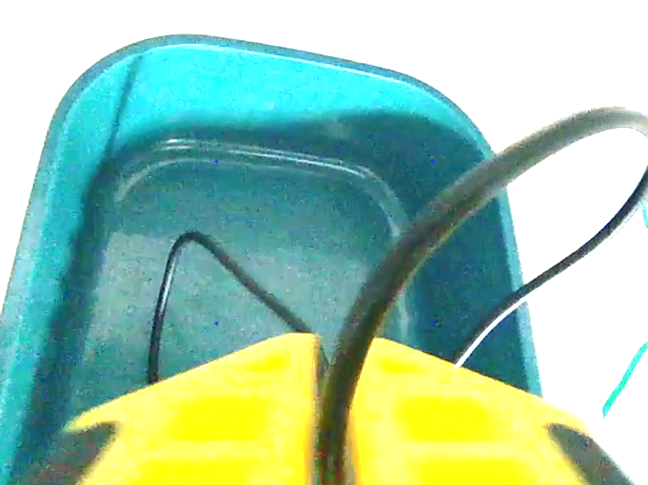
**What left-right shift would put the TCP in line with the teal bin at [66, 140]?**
8.2 cm left.

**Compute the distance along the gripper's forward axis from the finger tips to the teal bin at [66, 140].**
8.8 cm.

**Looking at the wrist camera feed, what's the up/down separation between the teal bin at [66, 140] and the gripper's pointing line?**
0.1 cm up.

